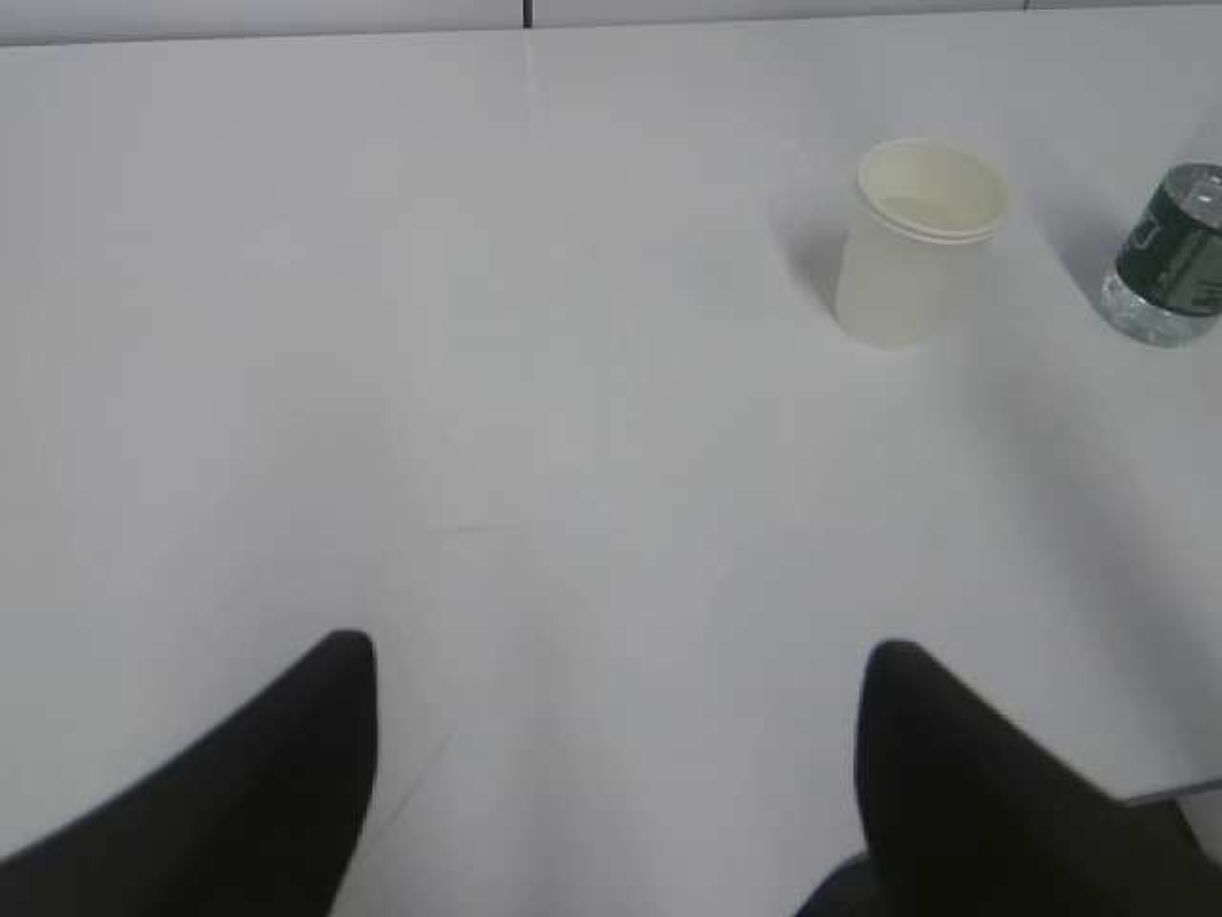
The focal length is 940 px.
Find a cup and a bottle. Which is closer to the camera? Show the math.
Cup: pixel (921, 241), depth ≈ 42.6 cm
Bottle: pixel (1167, 268), depth ≈ 47.1 cm
Comparison: 42.6 < 47.1
Closer to the camera: cup
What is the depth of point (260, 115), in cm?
58.4
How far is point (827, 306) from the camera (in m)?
0.504
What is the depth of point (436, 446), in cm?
42.6
